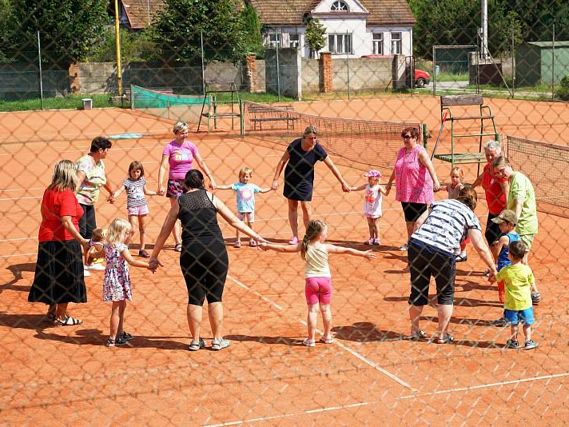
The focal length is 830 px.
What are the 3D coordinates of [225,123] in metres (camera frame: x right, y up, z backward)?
(-2.06, 3.16, -29.08)

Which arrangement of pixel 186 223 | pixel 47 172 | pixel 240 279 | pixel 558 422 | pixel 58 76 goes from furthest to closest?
pixel 58 76 > pixel 47 172 > pixel 240 279 > pixel 186 223 > pixel 558 422

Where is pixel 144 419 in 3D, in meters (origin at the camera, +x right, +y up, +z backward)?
(-1.00, -1.47, -5.91)

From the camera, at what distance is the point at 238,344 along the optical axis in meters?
7.54

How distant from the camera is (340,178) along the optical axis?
10547mm

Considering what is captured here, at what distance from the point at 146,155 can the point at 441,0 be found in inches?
332

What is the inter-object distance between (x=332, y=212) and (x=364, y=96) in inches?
703

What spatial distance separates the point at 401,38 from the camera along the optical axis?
29156 mm

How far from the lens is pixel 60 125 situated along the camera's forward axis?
1085 inches

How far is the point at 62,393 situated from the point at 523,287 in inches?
158

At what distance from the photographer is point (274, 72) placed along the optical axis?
114ft

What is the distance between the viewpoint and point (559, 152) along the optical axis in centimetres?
1848

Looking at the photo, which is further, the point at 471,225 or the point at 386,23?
the point at 386,23

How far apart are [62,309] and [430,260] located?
3612 mm

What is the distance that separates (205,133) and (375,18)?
846 cm

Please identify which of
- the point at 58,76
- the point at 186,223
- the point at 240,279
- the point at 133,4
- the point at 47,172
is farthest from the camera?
the point at 133,4

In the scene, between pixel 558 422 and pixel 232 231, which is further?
pixel 232 231

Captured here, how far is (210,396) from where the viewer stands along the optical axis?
6309 mm

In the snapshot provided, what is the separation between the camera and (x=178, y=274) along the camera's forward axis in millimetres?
10078

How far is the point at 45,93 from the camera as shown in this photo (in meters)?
21.7

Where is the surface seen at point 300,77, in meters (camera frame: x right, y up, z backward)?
(0.69, 5.70, -34.78)

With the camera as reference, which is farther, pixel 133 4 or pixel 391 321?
pixel 133 4

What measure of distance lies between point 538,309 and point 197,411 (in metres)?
4.11
